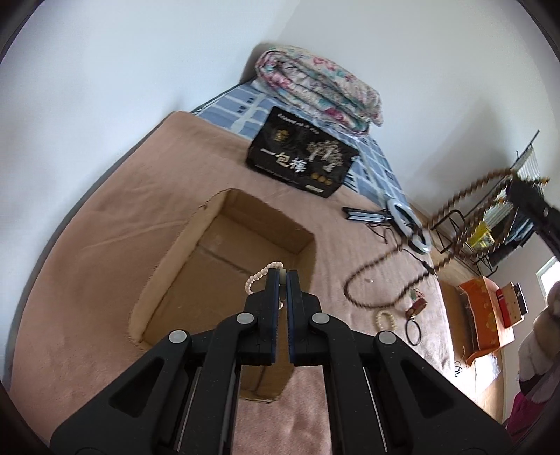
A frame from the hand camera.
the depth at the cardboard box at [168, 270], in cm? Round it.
Estimated at 23 cm.
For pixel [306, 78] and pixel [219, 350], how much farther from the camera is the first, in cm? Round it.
Around 85 cm, I think.
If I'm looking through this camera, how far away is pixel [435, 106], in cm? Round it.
It's about 122 cm away.
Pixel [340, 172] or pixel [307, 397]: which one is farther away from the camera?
Pixel [340, 172] is deeper.
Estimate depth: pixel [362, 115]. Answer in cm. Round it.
100 cm, roughly.
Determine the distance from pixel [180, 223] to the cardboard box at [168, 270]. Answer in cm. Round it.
Estimated: 10 cm.
